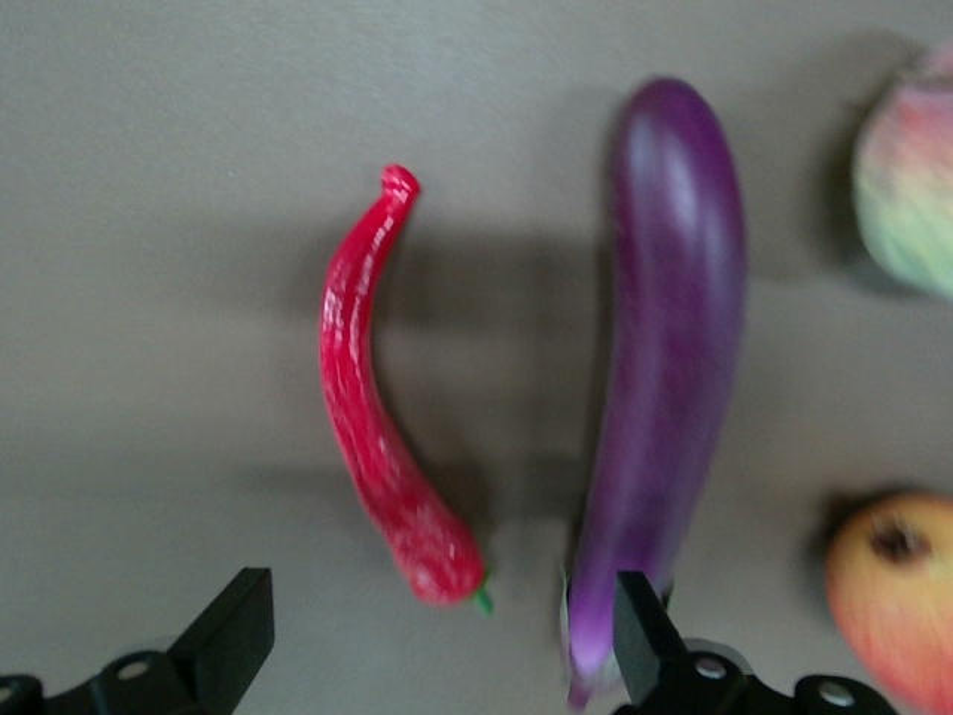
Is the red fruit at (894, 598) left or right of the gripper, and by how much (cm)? 16.3 cm right, roughly.
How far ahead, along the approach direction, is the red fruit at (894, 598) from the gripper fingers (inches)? About 1.8 in.
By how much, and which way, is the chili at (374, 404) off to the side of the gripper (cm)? Just about 2.6 cm left.
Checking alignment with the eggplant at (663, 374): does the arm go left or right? Right, that's it.
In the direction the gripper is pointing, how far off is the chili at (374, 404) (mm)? Roughly 38 mm ahead of the tips.
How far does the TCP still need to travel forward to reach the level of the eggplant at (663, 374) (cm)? 2.0 cm or so.
